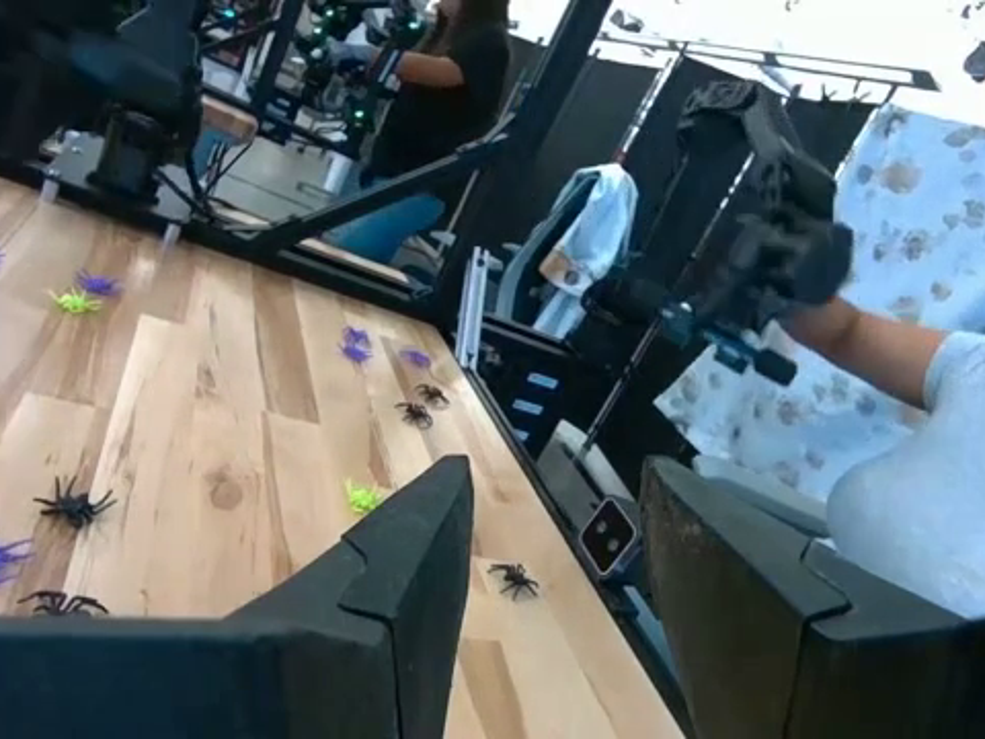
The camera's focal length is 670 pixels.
**Question:** Determine the axial distance between the fingertips and the black spider at pixel (x=68, y=503). (Unit: inches) Format: JSON
**Answer:** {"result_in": 7.0}

**Question:** What lateral offset separates the black spider at pixel (x=68, y=503) from the gripper's fingertips in inches? Format: JSON Use signs: + is right.
**Answer:** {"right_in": -8.6}

**Question:** Self-check: in my camera frame, up or down to aim at the black spider at pixel (x=68, y=503)? Format: JSON
**Answer:** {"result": "down"}

